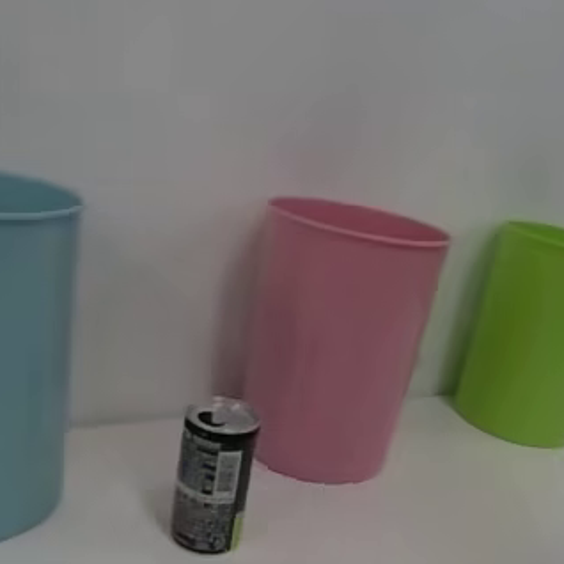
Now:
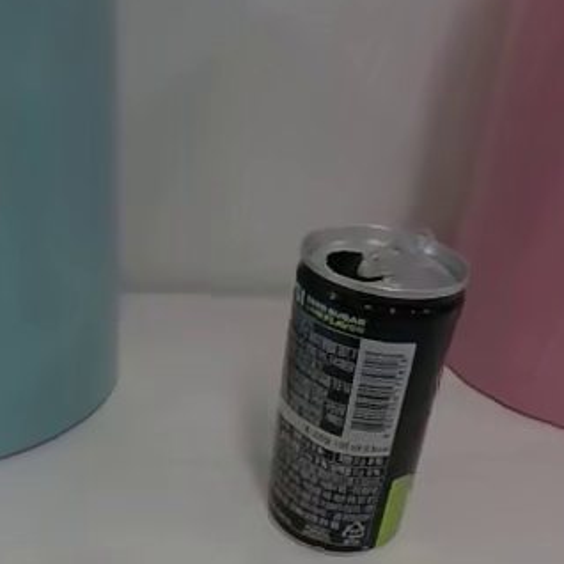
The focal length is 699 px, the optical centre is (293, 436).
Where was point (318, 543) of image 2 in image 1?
[203, 551]
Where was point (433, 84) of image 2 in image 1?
[221, 297]
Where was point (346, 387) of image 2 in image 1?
[213, 473]
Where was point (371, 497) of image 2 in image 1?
[227, 523]
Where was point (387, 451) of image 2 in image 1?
[233, 500]
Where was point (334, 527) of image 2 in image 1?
[210, 541]
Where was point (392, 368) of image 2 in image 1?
[232, 462]
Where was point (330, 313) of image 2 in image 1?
[204, 441]
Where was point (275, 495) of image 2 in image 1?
[177, 530]
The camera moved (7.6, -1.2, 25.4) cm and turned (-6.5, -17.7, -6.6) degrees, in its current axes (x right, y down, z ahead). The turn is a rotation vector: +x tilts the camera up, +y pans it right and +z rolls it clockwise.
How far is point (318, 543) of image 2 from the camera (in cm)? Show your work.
Same point in image 1: (203, 551)
Lens distortion: small
Without the rotation = (203, 551) rotated by (6.5, 17.7, 6.6) degrees = (412, 472)
Disparity in x = 412 - 318 = 94 px
Pixels from centre = 412 - 293 = 119 px
Depth = (focal length * move right - pixels from centre * move ahead) / disparity = (699 * 7.6 - 119 * 25.4) / 94 = (5312.4 - 3022.6) / 94 = 2289.8 / 94 = 24.4 cm
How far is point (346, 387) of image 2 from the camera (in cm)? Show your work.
Same point in image 1: (213, 473)
Lens distortion: small
Without the rotation = (213, 473) rotated by (6.5, 17.7, 6.6) degrees = (432, 396)
Disparity in x = 432 - 346 = 86 px
Pixels from centre = 432 - 293 = 139 px
Depth = (focal length * move right - pixels from centre * move ahead) / disparity = (699 * 7.6 - 139 * 25.4) / 86 = (5312.4 - 3530.6) / 86 = 1781.8 / 86 = 20.7 cm
